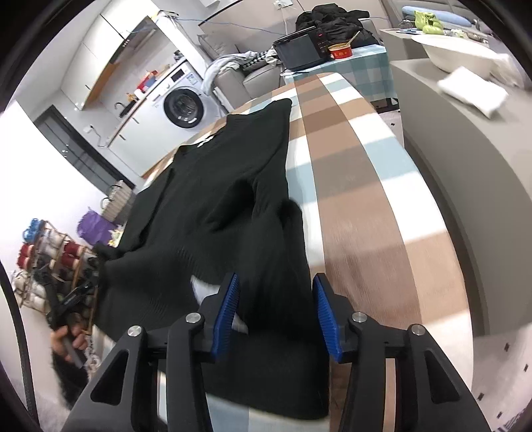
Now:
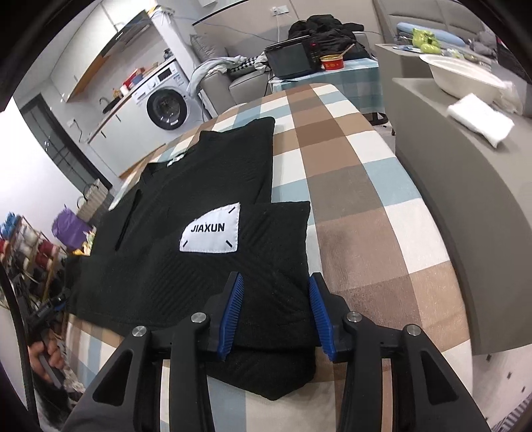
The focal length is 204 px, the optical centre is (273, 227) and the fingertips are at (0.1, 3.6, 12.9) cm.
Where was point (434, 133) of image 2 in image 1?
[431, 110]
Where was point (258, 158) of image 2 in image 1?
[276, 138]
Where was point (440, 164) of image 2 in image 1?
[439, 139]
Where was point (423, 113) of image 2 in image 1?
[420, 91]
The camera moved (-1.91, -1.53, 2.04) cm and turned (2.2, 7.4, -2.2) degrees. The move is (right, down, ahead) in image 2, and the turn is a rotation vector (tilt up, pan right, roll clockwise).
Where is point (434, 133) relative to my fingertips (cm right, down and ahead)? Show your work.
In image 1: (431, 110)
Lens distortion: large, but it mostly cancels out here
Corrected for the turn = (431, 110) rotated by (-2.2, -7.4, 2.2) degrees = (394, 134)
Parallax in x = 394 - 434 = -40 px
Pixels from centre = 394 - 273 = 121 px
Depth = (focal length · move right - pixels from centre · move ahead) / parallax = (204 · (-1.91) - 121 · 2.04) / (-40) = (-389.64 - 246.84) / (-40) = -636.48 / (-40) = 15.9 cm
Right of the camera ≈ 18.5 cm
Down from the camera ≈ -10.8 cm
From the fingertips = (right, down, depth) - fingertips = (18.5, -10.8, 15.9) - (0.1, 3.6, 12.9) = (18.4, -14.4, 3.0) cm
Between the fingers? no
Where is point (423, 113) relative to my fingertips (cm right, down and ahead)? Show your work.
In image 1: (420, 91)
Lens distortion: large, but it mostly cancels out here
Corrected for the turn = (420, 91) rotated by (-2.2, -7.4, 2.2) degrees = (385, 117)
Parallax in x = 385 - 423 = -38 px
Pixels from centre = 385 - 273 = 112 px
Depth = (focal length · move right - pixels from centre · move ahead) / parallax = (204 · (-1.91) - 112 · 2.04) / (-38) = (-389.64 - 228.48) / (-38) = -618.12 / (-38) = 16.3 cm
Right of the camera ≈ 17.8 cm
Down from the camera ≈ -13.7 cm
From the fingertips = (right, down, depth) - fingertips = (17.8, -13.7, 16.3) - (0.1, 3.6, 12.9) = (17.7, -17.3, 3.4) cm
Between the fingers? no
